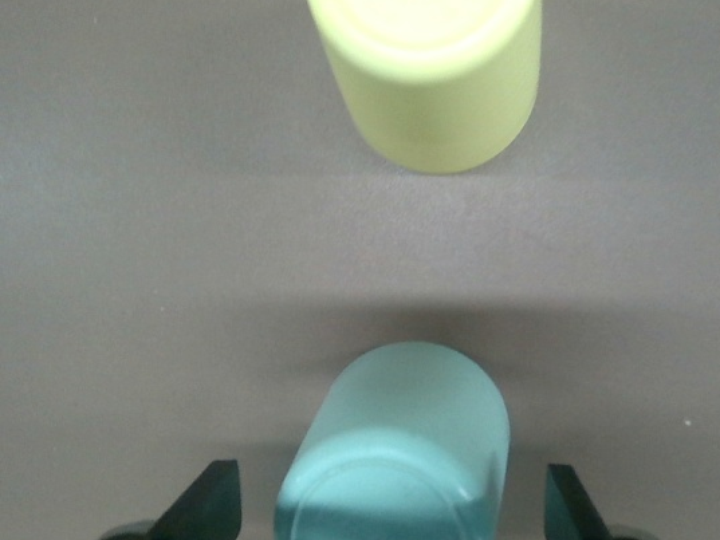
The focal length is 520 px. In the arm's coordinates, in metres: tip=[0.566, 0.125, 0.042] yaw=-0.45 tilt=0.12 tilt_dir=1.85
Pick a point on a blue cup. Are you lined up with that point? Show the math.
Blue cup: at (389, 500)
Going straight down, the gripper lands at: (398, 477)
Offset right in the picture ≈ 0.004 m
Offset up in the picture ≈ 0.011 m (measured parallel to the ground, though from here the point appears below the landing spot)
Picture right, in the arm's axes = (cos(yaw), sin(yaw)) = (cos(-0.45), sin(-0.45)) = (0.900, -0.435)
Picture up, in the arm's axes = (-sin(yaw), cos(yaw)) = (0.435, 0.900)
Move = offset right × picture right + offset up × picture up = 0.004 × (0.900, -0.435) + 0.011 × (0.435, 0.900) = (0.008, 0.008) m
Target = tip + move = (0.566, 0.125) + (0.008, 0.008) = (0.574, 0.133) m
Distance to move = √(0.008² + 0.008²) = 0.011 m
Lined up (within 0.02 m)? 0.011 < 0.02, so yes
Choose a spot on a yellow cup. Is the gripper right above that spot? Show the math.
Yellow cup: at (431, 44)
Going straight down, the gripper lands at: (398, 477)
Offset right in the picture ≈ 0.015 m
Offset up in the picture ≈ 0.117 m
Picture right, in the arm's axes = (cos(yaw), sin(yaw)) = (cos(-0.45), sin(-0.45)) = (0.900, -0.435)
Picture up, in the arm's axes = (-sin(yaw), cos(yaw)) = (0.435, 0.900)
Move = offset right × picture right + offset up × picture up = 0.015 × (0.900, -0.435) + 0.117 × (0.435, 0.900) = (0.064, 0.099) m
Target = tip + move = (0.566, 0.125) + (0.064, 0.099) = (0.630, 0.224) m
Distance to move = √(0.064² + 0.099²) = 0.118 m
Lined up (within 0.02 m)? 0.118 ≥ 0.02, so no
